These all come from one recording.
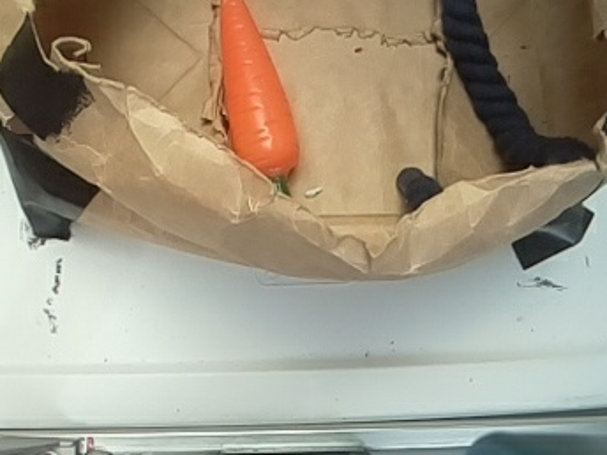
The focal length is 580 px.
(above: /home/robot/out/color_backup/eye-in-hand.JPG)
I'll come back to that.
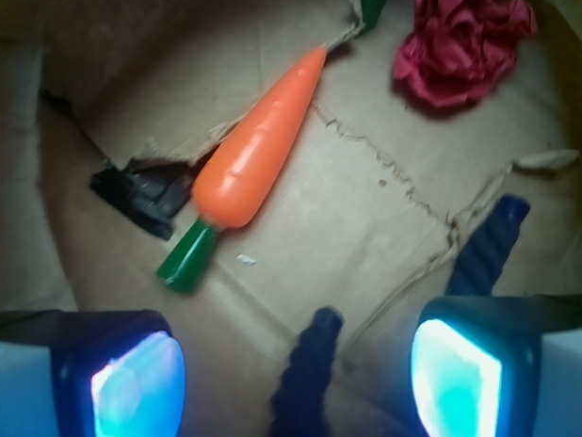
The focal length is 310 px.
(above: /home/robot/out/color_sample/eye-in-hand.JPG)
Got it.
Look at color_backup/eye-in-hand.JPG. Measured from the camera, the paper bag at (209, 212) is 6 inches away.
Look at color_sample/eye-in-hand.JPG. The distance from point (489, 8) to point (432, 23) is 1 inch.
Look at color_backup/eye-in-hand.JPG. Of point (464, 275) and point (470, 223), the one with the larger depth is point (464, 275).
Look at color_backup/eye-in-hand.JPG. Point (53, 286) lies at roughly 11 inches from the camera.
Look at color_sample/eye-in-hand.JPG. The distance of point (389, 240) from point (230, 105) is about 4 inches.
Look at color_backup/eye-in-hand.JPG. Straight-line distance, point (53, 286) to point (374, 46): 8 inches.
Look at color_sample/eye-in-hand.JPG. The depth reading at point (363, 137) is 6 inches.
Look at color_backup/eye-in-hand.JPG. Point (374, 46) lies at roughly 12 inches from the camera.
